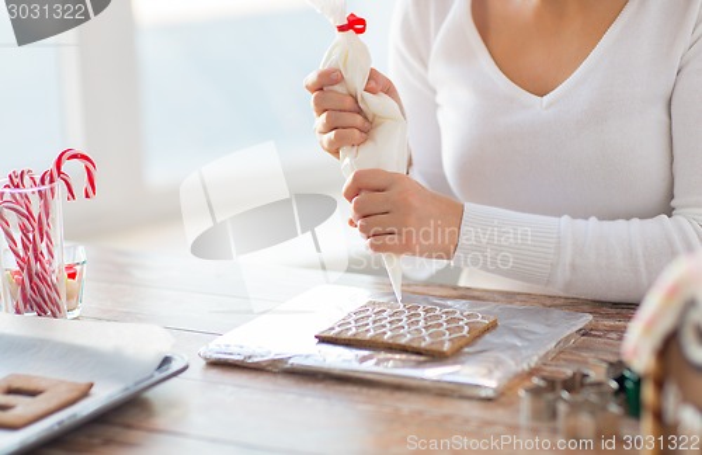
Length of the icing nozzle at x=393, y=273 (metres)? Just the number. 0.04
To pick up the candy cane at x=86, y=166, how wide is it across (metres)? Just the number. 0.04
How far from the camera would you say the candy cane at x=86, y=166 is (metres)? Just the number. 1.41
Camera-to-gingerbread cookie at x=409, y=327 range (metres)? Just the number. 1.29
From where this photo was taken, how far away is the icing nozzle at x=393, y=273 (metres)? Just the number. 1.39
